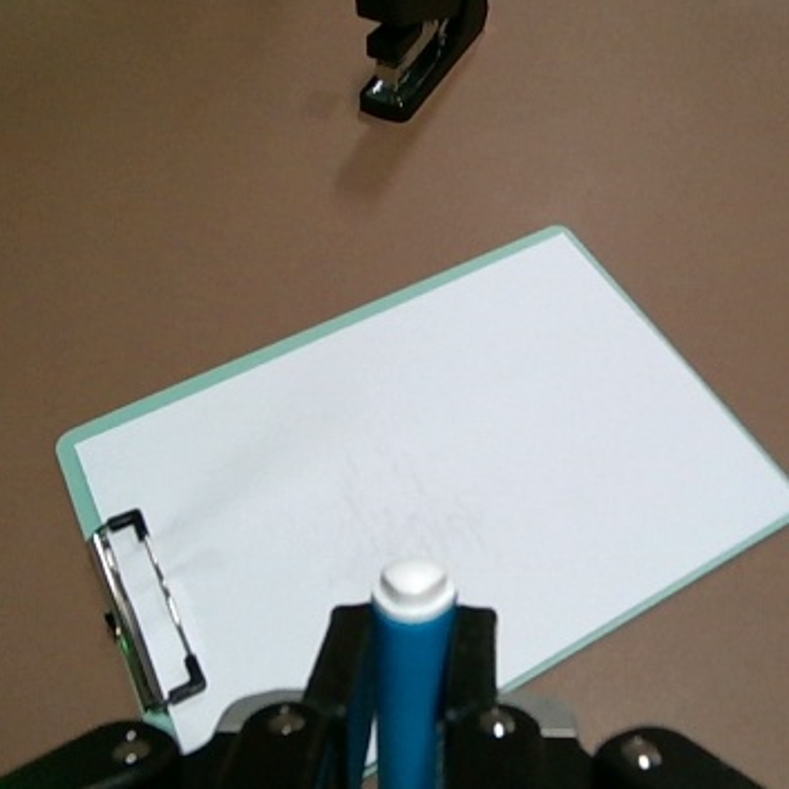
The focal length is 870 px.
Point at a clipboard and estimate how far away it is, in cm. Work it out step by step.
Pixel: (497, 423)
Edge pixels: (117, 632), (704, 384)
Apparent span = √((704 - 117)² + (632 - 384)²) = 637 px
Actual span ≈ 30.8 cm
Distance from the camera = focal length × actual span / apparent span = 870 × 30.8 / 637 = 42.1 cm
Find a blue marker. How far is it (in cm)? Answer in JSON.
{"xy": [412, 597], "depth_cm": 14.2}
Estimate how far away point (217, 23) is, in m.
0.662
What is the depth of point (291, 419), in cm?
44.5
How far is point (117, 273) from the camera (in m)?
0.508
